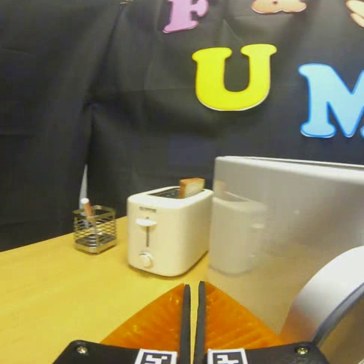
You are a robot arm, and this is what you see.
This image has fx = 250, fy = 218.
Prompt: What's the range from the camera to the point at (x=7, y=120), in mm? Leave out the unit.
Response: 663

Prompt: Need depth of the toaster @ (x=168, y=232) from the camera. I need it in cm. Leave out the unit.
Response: 38.4

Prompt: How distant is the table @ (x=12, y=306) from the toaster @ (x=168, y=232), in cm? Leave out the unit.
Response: 29.6

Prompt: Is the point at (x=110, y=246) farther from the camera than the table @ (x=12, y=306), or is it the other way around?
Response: point at (x=110, y=246)

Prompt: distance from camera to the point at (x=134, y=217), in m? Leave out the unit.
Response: 0.402

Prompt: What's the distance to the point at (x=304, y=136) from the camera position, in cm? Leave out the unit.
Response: 67.2

